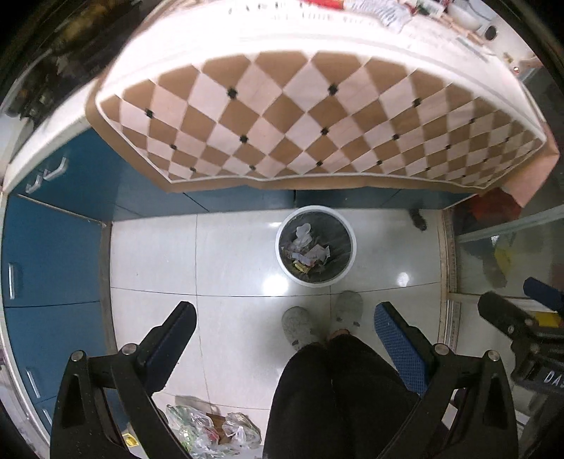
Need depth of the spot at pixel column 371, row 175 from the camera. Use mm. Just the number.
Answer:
423
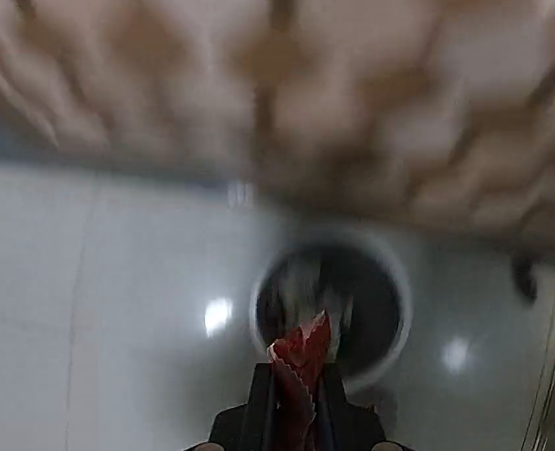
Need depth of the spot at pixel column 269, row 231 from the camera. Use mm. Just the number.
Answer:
903
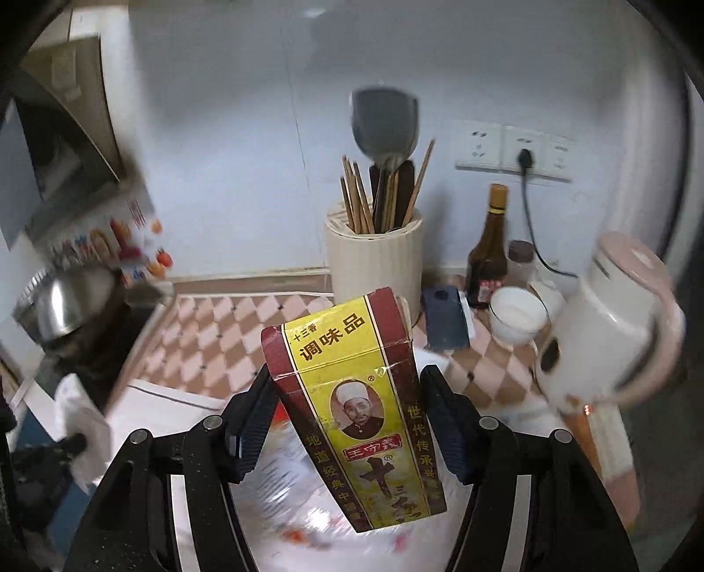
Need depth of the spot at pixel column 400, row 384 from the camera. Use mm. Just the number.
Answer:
100
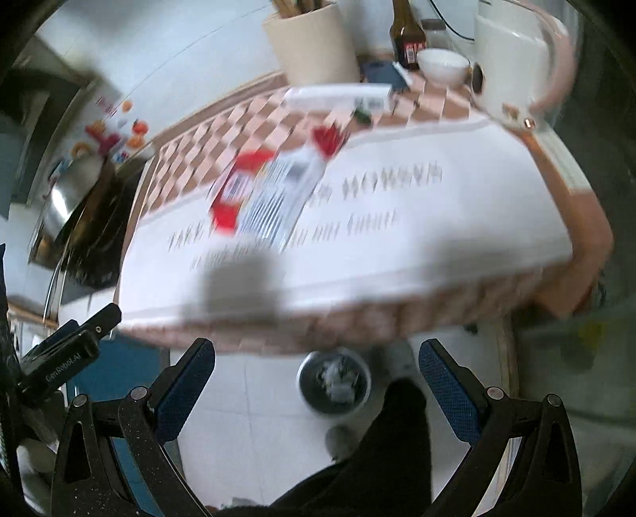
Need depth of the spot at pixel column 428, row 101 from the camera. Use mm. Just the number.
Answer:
340
